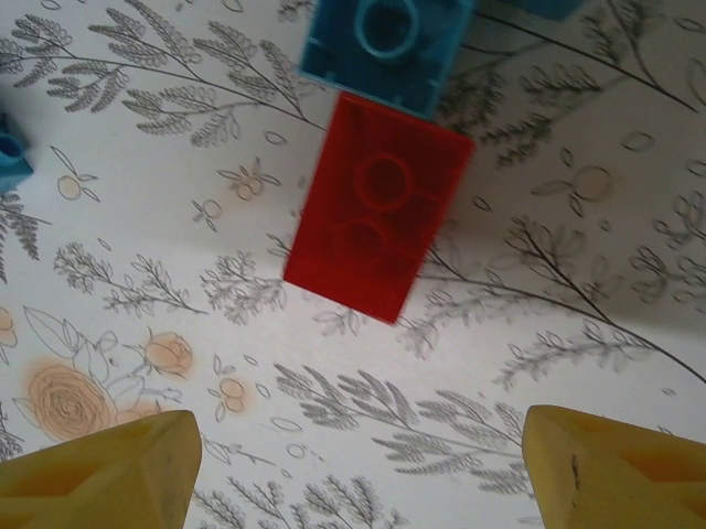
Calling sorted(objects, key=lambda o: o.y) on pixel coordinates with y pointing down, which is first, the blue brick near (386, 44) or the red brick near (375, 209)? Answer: the blue brick
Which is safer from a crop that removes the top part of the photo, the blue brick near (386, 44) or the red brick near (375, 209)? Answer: the red brick
